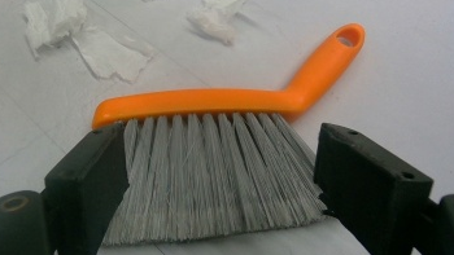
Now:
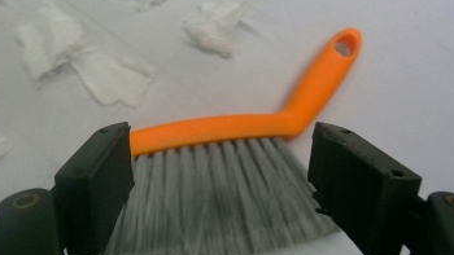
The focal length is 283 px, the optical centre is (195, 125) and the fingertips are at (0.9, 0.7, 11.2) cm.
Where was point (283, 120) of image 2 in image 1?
[283, 98]
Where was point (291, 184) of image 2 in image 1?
[291, 162]
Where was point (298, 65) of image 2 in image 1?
[301, 55]
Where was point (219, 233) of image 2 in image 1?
[209, 204]
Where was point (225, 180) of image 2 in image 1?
[218, 151]
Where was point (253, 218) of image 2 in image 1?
[247, 191]
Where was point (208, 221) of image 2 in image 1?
[198, 191]
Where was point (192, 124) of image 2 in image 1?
[188, 95]
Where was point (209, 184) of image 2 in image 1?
[201, 154]
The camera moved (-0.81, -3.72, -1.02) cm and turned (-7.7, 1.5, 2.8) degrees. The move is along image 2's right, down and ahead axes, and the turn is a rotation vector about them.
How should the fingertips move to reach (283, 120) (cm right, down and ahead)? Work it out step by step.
Match in image 1: (283, 98)
Lens distortion: small
Without the rotation = (283, 98) rotated by (7.7, -1.5, -2.8) degrees = (274, 55)
Shift in y = 55 - 120 = -65 px
Pixels from centre = 55 - 125 = -70 px
Depth = (focal length * move down - pixels from centre * move ahead) / shift = (283 * (-3.72) - (-70) * (-1.02)) / (-65) = (-1052.76 - 71.4) / (-65) = -1124.16 / (-65) = 17.3 cm
Right of the camera = (x - centre x) * depth / focal length = (283 - 195) * 17.3 / 283 = 5.4 cm
Down from the camera = (y - centre y) * depth / focal length = (120 - 125) * 17.3 / 283 = -0.3 cm
Offset = (right, down, depth) - fingertips = (5.4, -0.3, 17.3) - (0.9, 0.7, 11.2) = (4.5, -1.0, 6.1) cm
Between the fingers? no
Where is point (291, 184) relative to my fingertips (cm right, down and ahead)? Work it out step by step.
Match in image 1: (291, 162)
Lens distortion: small
Without the rotation = (291, 162) rotated by (7.7, -1.5, -2.8) degrees = (283, 119)
Shift in y = 119 - 184 = -65 px
Pixels from centre = 119 - 125 = -6 px
Depth = (focal length * move down - pixels from centre * move ahead) / shift = (283 * (-3.72) - (-6) * (-1.02)) / (-65) = (-1052.76 - 6.12) / (-65) = -1058.88 / (-65) = 16.3 cm
Right of the camera = (x - centre x) * depth / focal length = (291 - 195) * 16.3 / 283 = 5.5 cm
Down from the camera = (y - centre y) * depth / focal length = (184 - 125) * 16.3 / 283 = 3.4 cm
Offset = (right, down, depth) - fingertips = (5.5, 3.4, 16.3) - (0.9, 0.7, 11.2) = (4.6, 2.7, 5.1) cm
Between the fingers? no
